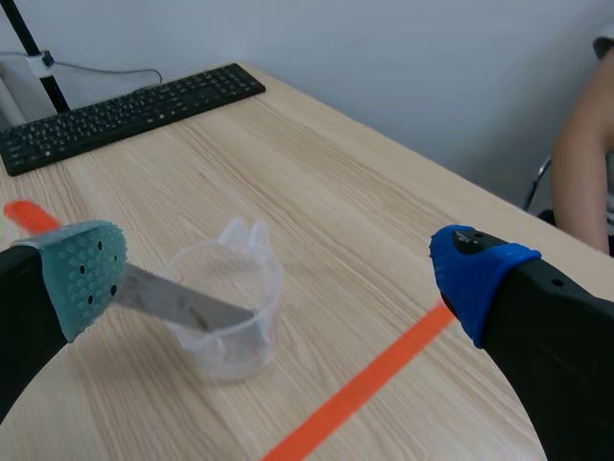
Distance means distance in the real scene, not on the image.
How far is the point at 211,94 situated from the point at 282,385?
51.9 centimetres

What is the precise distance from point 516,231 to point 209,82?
557 mm

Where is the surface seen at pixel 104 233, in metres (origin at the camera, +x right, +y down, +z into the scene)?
(-0.055, 0.001, 0.098)

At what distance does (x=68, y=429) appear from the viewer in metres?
0.283

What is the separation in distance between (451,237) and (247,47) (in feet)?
2.532

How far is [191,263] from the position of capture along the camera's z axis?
0.303 metres

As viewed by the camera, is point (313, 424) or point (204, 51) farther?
point (204, 51)

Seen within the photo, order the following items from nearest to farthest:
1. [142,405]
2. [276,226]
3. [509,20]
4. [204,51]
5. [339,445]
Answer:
[339,445] → [142,405] → [276,226] → [509,20] → [204,51]

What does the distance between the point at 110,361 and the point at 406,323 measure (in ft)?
0.862

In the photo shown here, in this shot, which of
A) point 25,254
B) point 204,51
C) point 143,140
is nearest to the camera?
point 25,254

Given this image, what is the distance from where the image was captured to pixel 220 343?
0.264m

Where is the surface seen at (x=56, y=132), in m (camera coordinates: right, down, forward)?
(-0.391, -0.147, 0.565)

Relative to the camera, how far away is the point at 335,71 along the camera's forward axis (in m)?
0.782

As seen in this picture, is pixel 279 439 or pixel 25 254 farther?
pixel 279 439

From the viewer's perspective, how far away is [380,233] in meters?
0.425

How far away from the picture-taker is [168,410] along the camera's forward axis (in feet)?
0.961

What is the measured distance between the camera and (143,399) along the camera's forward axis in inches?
11.78

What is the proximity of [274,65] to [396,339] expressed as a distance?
64.3 cm

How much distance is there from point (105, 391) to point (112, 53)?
736 millimetres

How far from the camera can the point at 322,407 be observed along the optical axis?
0.293m

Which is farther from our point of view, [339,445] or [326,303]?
[326,303]

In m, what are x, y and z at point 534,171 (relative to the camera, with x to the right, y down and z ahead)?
(0.546, -0.141, 0.915)

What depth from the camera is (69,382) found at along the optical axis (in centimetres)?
30.9
